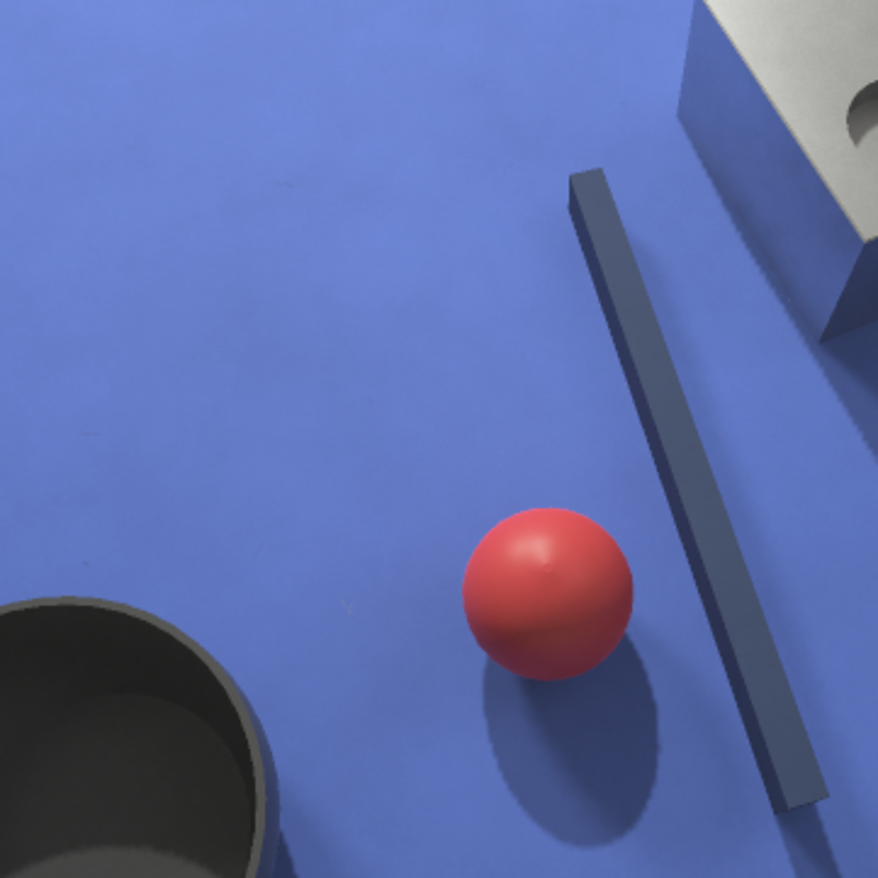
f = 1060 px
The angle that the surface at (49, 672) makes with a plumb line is 26 deg.
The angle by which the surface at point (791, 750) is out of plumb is 90 deg.
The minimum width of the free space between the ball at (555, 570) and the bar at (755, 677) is 0.7 in.
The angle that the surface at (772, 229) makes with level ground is 90 deg.
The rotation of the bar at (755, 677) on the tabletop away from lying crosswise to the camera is 77 deg.
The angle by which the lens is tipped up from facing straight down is 25 deg.
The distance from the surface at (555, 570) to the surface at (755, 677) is 2.2 in.
